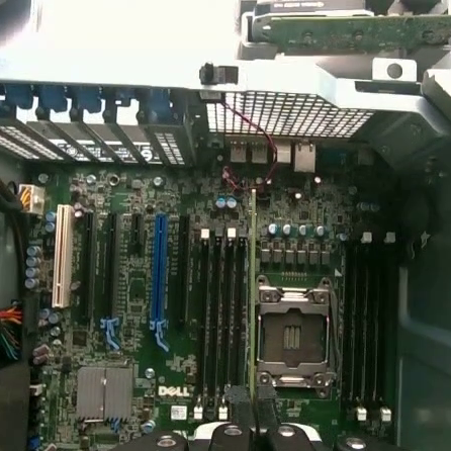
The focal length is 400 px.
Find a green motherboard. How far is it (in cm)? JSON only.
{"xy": [186, 253], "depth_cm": 34.3}
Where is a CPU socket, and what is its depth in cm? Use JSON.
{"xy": [294, 324], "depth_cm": 34.3}
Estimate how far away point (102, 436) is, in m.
0.339
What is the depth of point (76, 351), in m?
0.342
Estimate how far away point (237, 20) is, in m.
0.372
